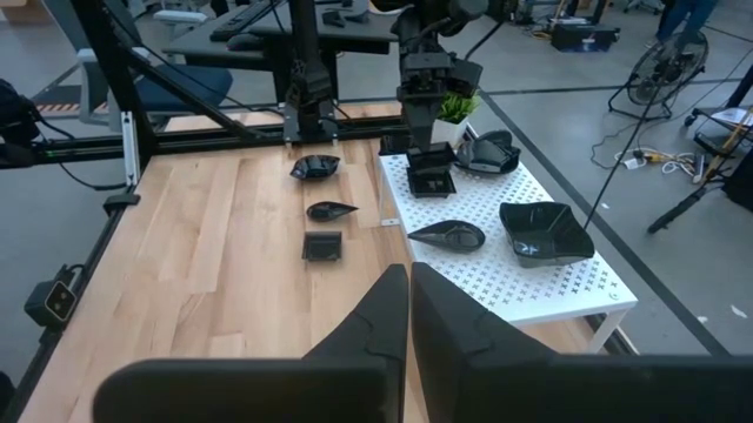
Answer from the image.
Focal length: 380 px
[request] What's the actual width across the wavy plate at pixel (488, 149) (centimetres)? Round it. Don't use digits.
[reply] Nine centimetres.
[request] How far is the wavy plate at pixel (488, 149) located from the small square plate at pixel (430, 176) (centimetres)? Round it. Don't use digits.
[reply] Ten centimetres.
